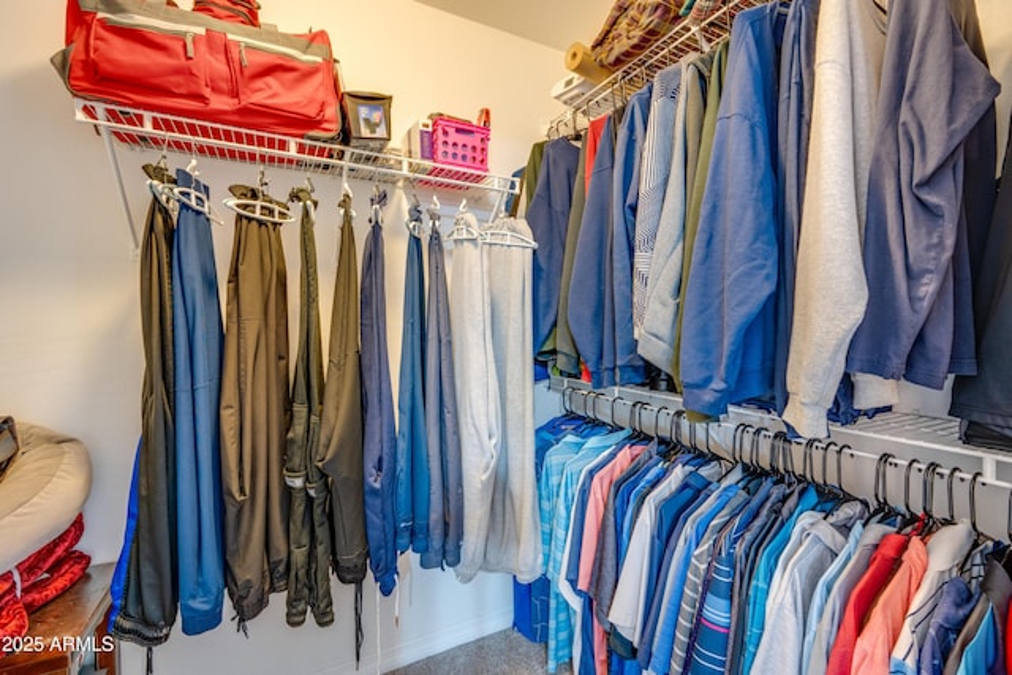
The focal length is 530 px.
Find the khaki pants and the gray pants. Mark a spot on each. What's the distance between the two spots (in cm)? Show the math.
Khaki pants: pixel (253, 416), depth ≈ 121.8 cm
Gray pants: pixel (307, 452), depth ≈ 127.7 cm
Gap in the image plane ≈ 13.9 cm
Depth gap = 127.7 - 121.8 = 5.9 cm
Total distance = √(gap in the image plane² + depth gap²) = √(13.9² + 5.9²) = 15.1 cm
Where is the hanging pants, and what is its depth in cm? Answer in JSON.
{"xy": [152, 454], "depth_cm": 113.5}
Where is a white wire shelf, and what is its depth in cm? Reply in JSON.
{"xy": [277, 149], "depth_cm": 140.4}
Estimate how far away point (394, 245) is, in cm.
175.3
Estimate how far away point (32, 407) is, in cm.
136.2
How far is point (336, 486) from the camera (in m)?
1.274
